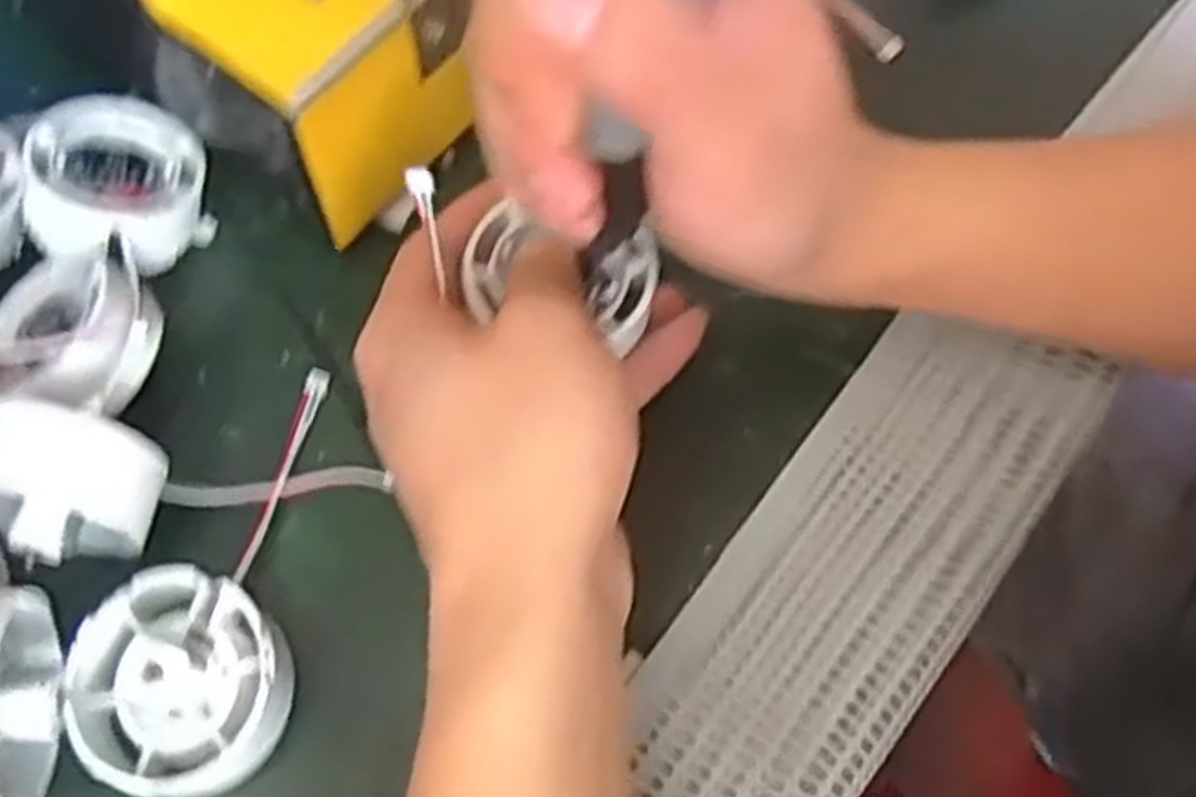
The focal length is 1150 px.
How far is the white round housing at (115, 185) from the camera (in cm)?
36.8
